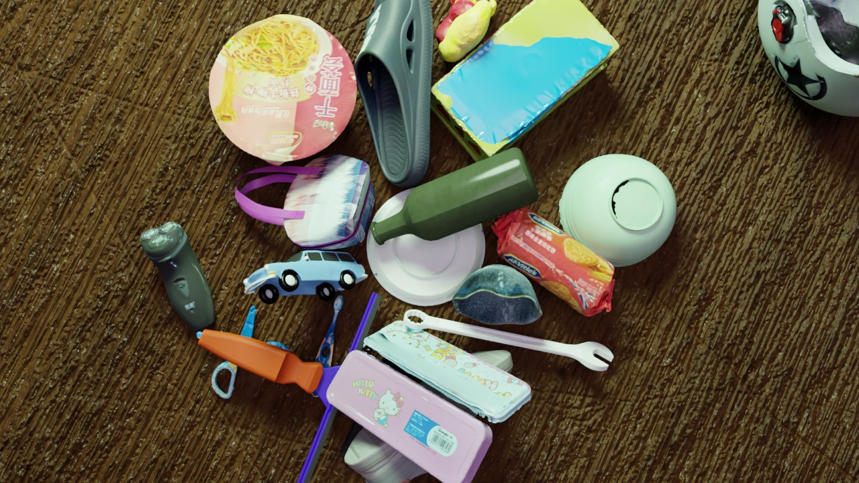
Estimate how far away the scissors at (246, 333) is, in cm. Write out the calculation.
Edge pixels: (217, 395), (282, 343)
Actual span parallel to the image plane ~ 10.7 cm
Span in the image = sqrt((282 - 217)**2 + (395 - 343)**2) = 83 px
Focal length ~ 620 px
Distance = focal length * actual span / span in the image = 620 * 10.7 / 83 = 79.9 cm
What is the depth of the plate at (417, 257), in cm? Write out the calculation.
Edge pixels: (376, 211), (482, 266)
Actual span parallel to the image plane ~ 15.5 cm
Span in the image = sqrt((482 - 376)**2 + (266 - 211)**2) = 119 px
Distance = focal length * actual span / span in the image = 620 * 15.5 / 119 = 80.8 cm
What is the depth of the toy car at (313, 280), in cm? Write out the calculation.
Edge pixels: (243, 280), (368, 275)
Actual span parallel to the image plane ~ 14.9 cm
Span in the image = sqrt((368 - 243)**2 + (280 - 275)**2) = 125 px
Distance = focal length * actual span / span in the image = 620 * 14.9 / 125 = 73.9 cm
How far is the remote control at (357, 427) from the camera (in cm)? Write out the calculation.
Edge pixels: (398, 366), (340, 455)
Actual span parallel to the image plane ~ 13.6 cm
Span in the image = sqrt((398 - 340)**2 + (455 - 366)**2) = 106 px
Distance = focal length * actual span / span in the image = 620 * 13.6 / 106 = 79.5 cm
